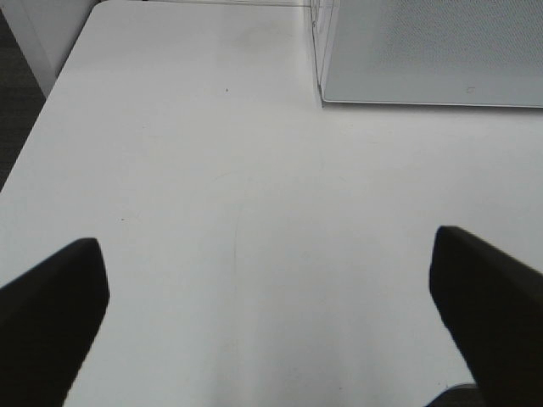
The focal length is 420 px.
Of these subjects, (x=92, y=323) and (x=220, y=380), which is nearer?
(x=92, y=323)

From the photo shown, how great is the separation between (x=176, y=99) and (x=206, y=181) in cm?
14.8

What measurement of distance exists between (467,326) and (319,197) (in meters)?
0.35

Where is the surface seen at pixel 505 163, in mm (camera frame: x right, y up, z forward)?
(277, 26, 499)

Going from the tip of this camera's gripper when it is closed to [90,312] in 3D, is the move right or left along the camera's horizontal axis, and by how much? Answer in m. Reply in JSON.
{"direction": "left", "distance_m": 0.047}

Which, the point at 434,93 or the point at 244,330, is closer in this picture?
the point at 244,330

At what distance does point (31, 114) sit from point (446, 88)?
165.8cm

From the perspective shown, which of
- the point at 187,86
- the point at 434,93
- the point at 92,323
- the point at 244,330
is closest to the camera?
the point at 92,323

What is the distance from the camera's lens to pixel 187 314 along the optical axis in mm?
372

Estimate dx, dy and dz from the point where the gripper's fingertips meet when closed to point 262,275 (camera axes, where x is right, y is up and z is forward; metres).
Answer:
(-0.007, -0.055, 0.277)

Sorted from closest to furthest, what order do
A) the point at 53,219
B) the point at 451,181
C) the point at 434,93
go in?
the point at 53,219
the point at 451,181
the point at 434,93

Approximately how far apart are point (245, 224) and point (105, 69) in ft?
1.07

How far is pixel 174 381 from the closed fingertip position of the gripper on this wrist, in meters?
0.26

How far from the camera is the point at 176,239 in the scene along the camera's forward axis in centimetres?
42.0

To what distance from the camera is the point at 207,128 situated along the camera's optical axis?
523mm

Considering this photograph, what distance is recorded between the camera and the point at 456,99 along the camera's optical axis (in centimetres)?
53.5

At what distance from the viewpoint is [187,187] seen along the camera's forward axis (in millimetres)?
463

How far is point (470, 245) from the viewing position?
105mm

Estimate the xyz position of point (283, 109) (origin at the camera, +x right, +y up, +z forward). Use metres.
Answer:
(0.018, 0.099, 0.550)

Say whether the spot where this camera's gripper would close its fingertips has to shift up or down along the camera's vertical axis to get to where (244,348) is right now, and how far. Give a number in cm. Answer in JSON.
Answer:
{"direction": "down", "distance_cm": 10.6}

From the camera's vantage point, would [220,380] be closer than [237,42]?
Yes

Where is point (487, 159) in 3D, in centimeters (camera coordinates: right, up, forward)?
(25.8, 3.0, 50.1)

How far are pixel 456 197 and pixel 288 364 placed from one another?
0.26m

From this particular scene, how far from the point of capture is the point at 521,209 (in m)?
0.46

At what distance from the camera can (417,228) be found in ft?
1.43

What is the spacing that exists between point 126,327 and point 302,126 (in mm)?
306

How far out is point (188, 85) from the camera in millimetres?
576
